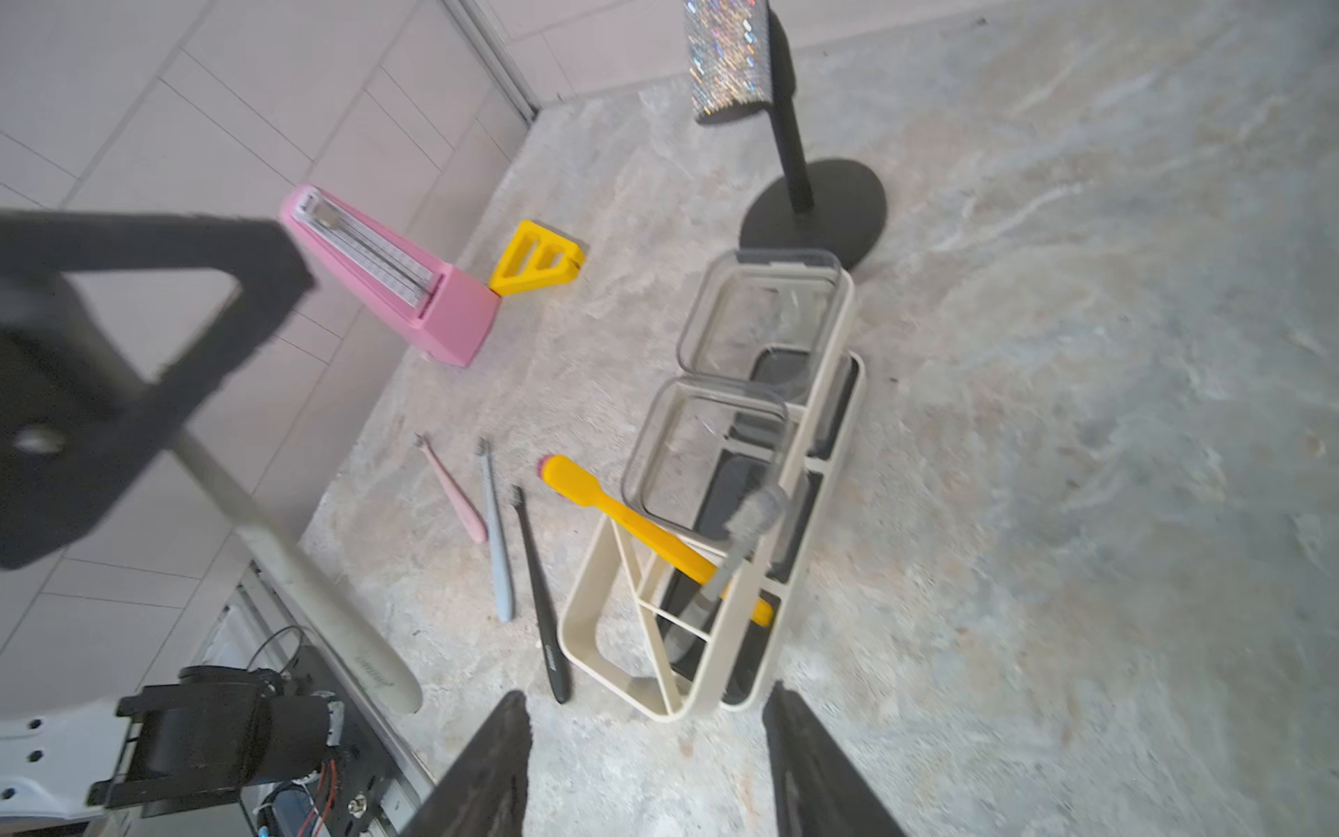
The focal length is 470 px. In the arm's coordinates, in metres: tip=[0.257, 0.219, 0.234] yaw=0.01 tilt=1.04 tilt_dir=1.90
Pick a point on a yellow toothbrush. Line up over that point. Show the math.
Yellow toothbrush: at (630, 522)
Where the gripper would land: (834, 716)
Gap right in the picture ~ -0.049 m
Gap up in the picture ~ 0.068 m
Picture right, in the arm's axes = (cos(yaw), sin(yaw)) = (cos(0.01), sin(0.01)) = (1.000, 0.010)
Picture up, in the arm's axes = (-sin(yaw), cos(yaw)) = (-0.010, 1.000)
Move = gap right * picture right + gap up * picture up = -0.049 * (1.000, 0.010) + 0.068 * (-0.010, 1.000) = (-0.050, 0.068) m
Target = tip + move = (0.257, 0.219) + (-0.050, 0.068) = (0.207, 0.287) m
Length of the move = sqrt((-0.050)**2 + 0.068**2) = 0.084 m
Lined up already (within 0.02 m)? 0.084 >= 0.02, so no
